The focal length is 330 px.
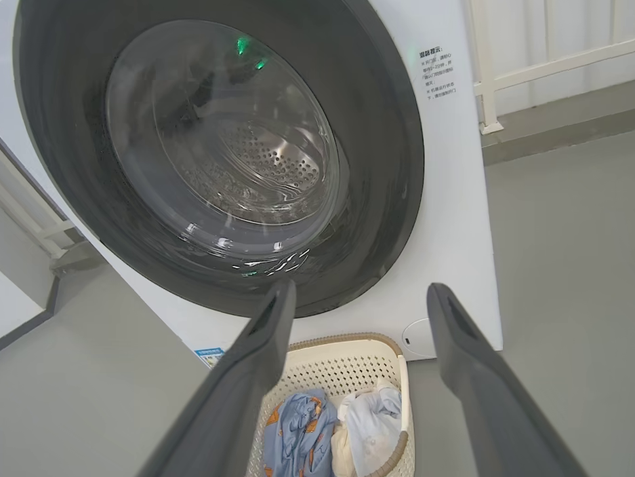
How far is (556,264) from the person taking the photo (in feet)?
2.112

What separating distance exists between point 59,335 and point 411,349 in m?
1.282

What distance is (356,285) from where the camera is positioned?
44.3 centimetres

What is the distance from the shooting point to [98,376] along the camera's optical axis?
3.130 feet

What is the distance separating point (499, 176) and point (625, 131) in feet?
1.320

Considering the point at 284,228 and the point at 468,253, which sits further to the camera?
the point at 284,228

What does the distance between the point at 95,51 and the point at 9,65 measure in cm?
11.6

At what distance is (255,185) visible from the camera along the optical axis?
19.14 inches

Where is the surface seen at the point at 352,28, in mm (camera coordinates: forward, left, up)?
(270, -28, 171)

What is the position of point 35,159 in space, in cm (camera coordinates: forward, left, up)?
(46.1, 36.8, 10.4)

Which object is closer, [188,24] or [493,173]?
[188,24]

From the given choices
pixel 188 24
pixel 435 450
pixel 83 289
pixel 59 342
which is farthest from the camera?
pixel 83 289

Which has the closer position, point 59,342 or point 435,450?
point 435,450

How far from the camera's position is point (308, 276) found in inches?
18.14

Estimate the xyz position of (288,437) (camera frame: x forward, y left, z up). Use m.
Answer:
(0.515, 0.044, -0.301)

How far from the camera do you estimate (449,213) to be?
1.320ft

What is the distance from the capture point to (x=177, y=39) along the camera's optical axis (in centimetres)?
36.2

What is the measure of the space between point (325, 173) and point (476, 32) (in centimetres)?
83.1

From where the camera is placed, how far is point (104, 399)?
861 mm

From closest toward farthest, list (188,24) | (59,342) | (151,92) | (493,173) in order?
(188,24) → (151,92) → (493,173) → (59,342)

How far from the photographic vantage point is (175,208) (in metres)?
0.501

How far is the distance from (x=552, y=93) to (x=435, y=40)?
1.123 metres

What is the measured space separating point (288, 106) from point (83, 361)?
3.485 ft
